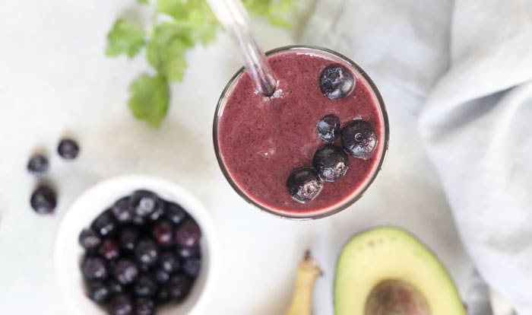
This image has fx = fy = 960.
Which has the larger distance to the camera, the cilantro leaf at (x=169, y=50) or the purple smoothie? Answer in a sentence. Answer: That would be the cilantro leaf.
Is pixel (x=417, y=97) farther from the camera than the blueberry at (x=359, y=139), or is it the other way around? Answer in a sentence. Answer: I'd go with pixel (x=417, y=97).
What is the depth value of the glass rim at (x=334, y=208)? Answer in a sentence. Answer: The depth is 0.421 m.
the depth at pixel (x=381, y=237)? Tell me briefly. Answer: Maybe 0.468 m.
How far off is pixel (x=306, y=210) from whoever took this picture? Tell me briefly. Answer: Close to 0.420 m.
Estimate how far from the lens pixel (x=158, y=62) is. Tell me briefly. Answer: About 0.492 m from the camera.
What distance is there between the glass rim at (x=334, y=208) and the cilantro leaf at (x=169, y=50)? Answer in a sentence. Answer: The distance is about 0.128 m.
